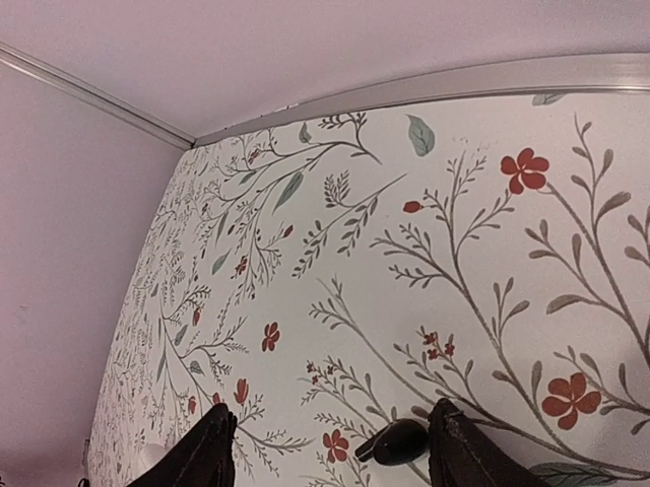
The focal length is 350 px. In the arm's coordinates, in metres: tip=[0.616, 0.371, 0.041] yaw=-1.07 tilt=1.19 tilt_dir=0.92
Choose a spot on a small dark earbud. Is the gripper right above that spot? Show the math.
Small dark earbud: pixel (402, 440)
Going straight down, the gripper lands at: (389, 419)
Gap right in the picture ≈ 0.010 m
Gap up in the picture ≈ -0.008 m
Picture right, in the arm's axes = (cos(yaw), sin(yaw)) = (cos(-1.07), sin(-1.07)) = (0.480, -0.877)
Picture up, in the arm's axes = (-sin(yaw), cos(yaw)) = (0.877, 0.480)
Move = gap right * picture right + gap up * picture up = 0.010 * (0.480, -0.877) + (-0.008) * (0.877, 0.480) = (-0.002, -0.013) m
New position = tip + move = (0.616, 0.371) + (-0.002, -0.013) = (0.614, 0.358) m
Length of the move = sqrt((-0.002)^2 + (-0.013)^2) = 0.013 m
Lined up (within 0.02 m)? 0.013 < 0.02, so yes
